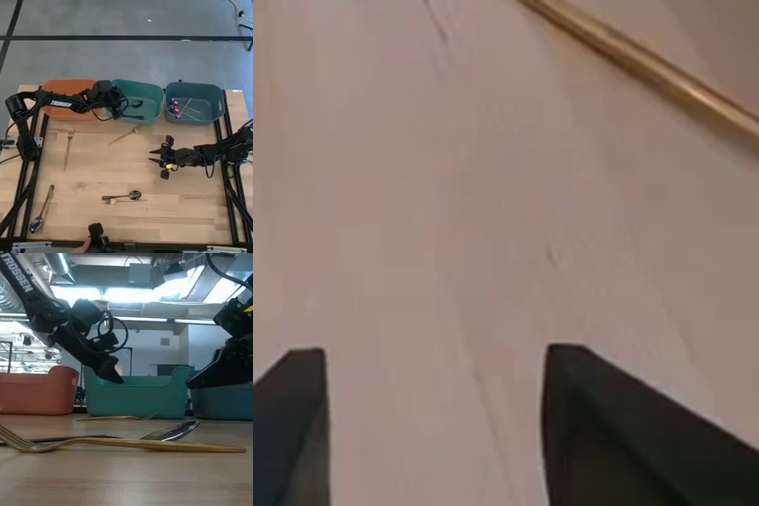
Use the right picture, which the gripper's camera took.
Question: How far is it from the bare table near (431, 478) over to the point at (722, 362)?
Answer: 0.069 m

Question: Estimate how far from the lens the point at (343, 386) is.
Answer: 0.182 m

Question: What distance is the bare table near (431, 478) from the camera at?
Answer: 0.175 m

Question: Give the depth of the point at (275, 122) relative to the camera.
Answer: 0.228 m

Question: What distance is there between the point at (641, 472) and the point at (275, 122)?
Answer: 0.168 m

Question: Quick one: depth of the point at (757, 60)?
Answer: 0.289 m

Question: Checking: how far is the point at (358, 113) from the point at (343, 386)?
Answer: 0.081 m

